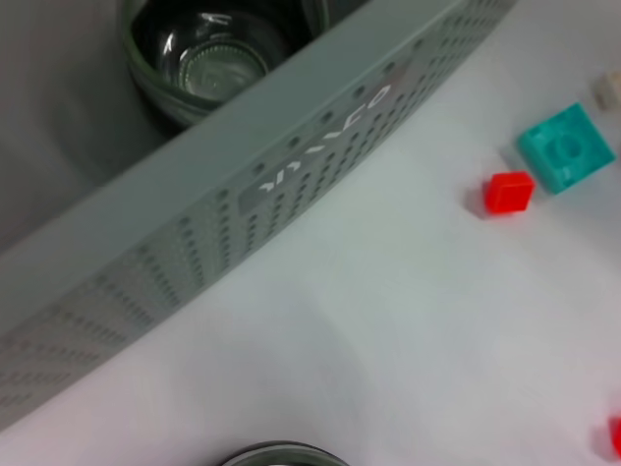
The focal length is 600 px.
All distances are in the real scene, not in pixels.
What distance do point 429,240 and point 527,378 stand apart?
7.1 centimetres

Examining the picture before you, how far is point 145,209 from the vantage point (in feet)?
0.295

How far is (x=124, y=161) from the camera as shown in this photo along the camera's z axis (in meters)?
0.249

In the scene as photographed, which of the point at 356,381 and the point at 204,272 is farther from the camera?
the point at 356,381

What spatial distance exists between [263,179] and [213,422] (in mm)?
129

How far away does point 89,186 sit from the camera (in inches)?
9.64

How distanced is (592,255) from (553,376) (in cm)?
5.8

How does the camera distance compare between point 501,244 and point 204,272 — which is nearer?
point 204,272

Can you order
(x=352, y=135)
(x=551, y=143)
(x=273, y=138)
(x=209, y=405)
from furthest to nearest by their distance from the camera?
(x=551, y=143) → (x=209, y=405) → (x=352, y=135) → (x=273, y=138)

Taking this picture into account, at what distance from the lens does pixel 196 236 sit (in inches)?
5.54

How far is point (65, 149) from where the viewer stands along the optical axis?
0.246m

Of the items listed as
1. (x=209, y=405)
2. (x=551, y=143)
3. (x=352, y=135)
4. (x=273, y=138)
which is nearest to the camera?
(x=273, y=138)

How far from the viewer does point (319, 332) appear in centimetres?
24.7

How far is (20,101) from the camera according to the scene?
0.248 metres

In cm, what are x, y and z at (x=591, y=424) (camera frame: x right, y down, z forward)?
(11.8, 8.1, 25.5)

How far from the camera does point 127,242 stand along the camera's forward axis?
0.089m

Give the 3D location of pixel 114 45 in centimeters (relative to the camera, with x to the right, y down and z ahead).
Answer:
(-8.5, -8.1, 26.1)

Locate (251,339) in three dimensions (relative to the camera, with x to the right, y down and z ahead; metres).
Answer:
(-0.024, 0.043, 0.242)

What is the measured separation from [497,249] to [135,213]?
0.210 metres

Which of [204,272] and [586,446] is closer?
[204,272]

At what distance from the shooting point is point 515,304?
0.862ft

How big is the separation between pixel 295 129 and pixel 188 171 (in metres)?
0.019

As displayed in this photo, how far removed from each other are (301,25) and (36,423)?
18.7cm
